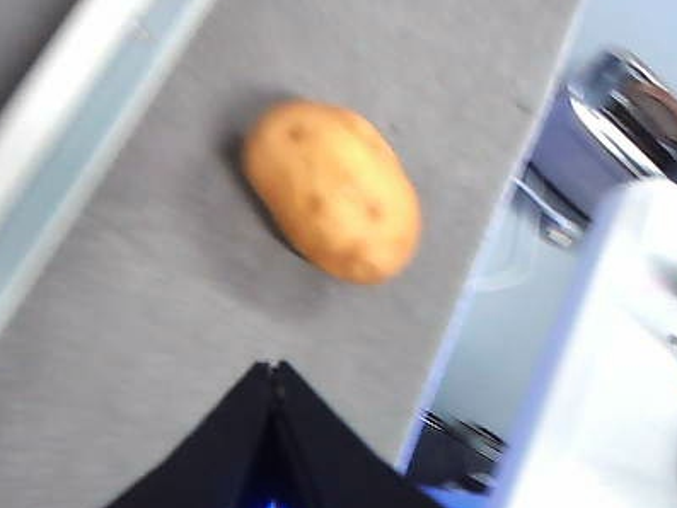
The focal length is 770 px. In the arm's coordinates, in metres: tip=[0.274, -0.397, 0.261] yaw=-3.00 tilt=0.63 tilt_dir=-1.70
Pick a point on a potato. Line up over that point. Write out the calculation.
Potato: pixel (331, 188)
Where the gripper would land: (173, 421)
Offset right in the picture ≈ 0.064 m
Offset up in the picture ≈ 0.100 m
Picture right, in the arm's axes = (cos(yaw), sin(yaw)) = (cos(-3.00), sin(-3.00)) = (-0.990, -0.141)
Picture up, in the arm's axes = (-sin(yaw), cos(yaw)) = (0.141, -0.990)
Move = offset right × picture right + offset up × picture up = 0.064 × (-0.990, -0.141) + 0.100 × (0.141, -0.990) = (-0.049, -0.108) m
Target = tip + move = (0.274, -0.397) + (-0.049, -0.108) = (0.225, -0.505) m
Length of the move = √((-0.049)² + (-0.108)²) = 0.119 m
Already lined up (within 0.02 m)? 0.119 ≥ 0.02, so no
